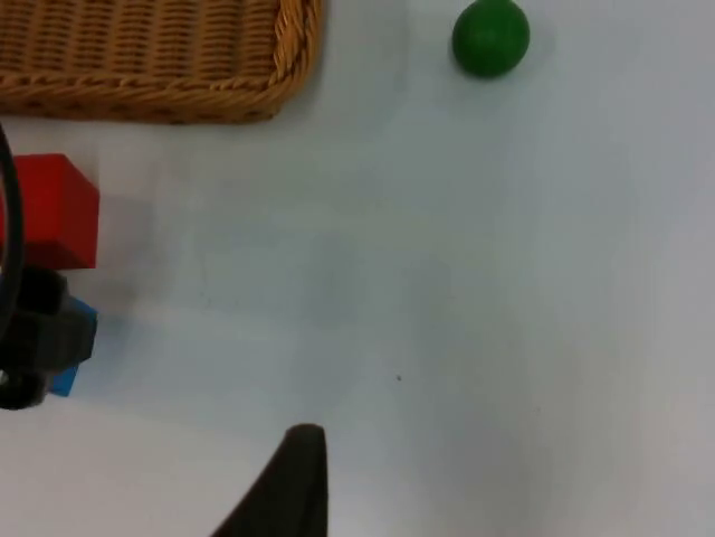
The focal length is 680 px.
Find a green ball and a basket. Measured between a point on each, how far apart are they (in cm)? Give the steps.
Green ball: at (491, 37), depth ≈ 38.2 cm
Basket: at (146, 62), depth ≈ 40.9 cm
Difference in the image plane ≈ 20.0 cm
Depth difference = 40.9 − 38.2 = 2.7 cm
Distance = √(difference in the image plane² + depth difference²) = √(20.0² + 2.7²) = 20.2 cm
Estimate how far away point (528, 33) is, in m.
0.395
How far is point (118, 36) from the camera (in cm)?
41.5
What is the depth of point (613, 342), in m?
0.367
